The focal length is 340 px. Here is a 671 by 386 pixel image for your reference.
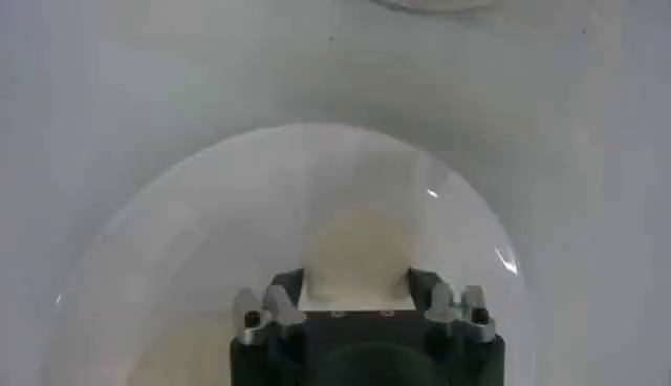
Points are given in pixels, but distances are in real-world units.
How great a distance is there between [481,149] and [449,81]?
0.057m

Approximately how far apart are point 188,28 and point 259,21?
45 mm

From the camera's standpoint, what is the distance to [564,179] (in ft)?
0.913

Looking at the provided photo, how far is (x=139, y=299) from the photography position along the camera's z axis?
195 mm

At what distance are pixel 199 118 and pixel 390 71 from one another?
13.4 cm

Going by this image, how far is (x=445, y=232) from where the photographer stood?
0.238 m

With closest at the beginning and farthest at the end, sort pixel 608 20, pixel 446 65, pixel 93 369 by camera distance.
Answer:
pixel 93 369, pixel 446 65, pixel 608 20

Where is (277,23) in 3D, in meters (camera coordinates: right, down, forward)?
(-0.040, -0.116, 0.226)

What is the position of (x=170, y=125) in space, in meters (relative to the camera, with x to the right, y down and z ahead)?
(-0.103, -0.045, 0.209)

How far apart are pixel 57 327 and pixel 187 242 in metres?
0.077

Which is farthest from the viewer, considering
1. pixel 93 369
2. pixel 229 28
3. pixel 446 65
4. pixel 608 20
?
pixel 608 20

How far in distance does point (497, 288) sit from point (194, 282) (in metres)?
0.208

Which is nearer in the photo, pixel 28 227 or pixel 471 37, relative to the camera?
pixel 28 227

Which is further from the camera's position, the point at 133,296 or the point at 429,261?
the point at 429,261

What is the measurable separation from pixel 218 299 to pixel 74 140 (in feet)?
0.412

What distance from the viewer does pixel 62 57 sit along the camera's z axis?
19.6 centimetres

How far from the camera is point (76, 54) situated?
198 mm

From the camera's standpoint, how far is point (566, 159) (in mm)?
279

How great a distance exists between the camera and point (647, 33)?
0.992ft

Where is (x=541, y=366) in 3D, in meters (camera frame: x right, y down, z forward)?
(0.162, 0.134, 0.268)

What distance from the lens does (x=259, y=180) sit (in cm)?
20.7

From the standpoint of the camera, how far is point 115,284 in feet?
0.621
